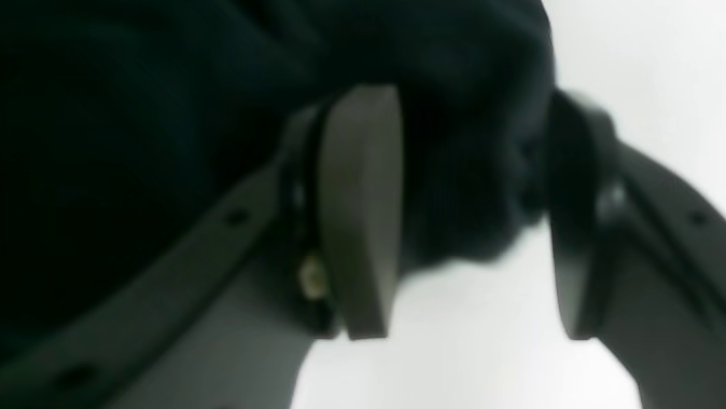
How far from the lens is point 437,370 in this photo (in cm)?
23.5

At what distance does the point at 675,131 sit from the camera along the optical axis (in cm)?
24.4

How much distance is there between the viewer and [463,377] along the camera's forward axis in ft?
0.77

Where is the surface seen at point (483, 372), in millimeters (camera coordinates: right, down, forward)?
(48, 67, 235)

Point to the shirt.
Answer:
(210,43)

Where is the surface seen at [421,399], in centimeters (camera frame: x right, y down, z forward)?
(2.4, 7.5, 23.4)

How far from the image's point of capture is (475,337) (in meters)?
0.24

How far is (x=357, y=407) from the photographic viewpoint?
0.769 ft

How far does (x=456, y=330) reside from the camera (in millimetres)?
236

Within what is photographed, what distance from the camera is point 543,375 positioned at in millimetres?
235

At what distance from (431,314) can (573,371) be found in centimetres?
6.3

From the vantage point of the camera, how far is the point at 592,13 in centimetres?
24.9
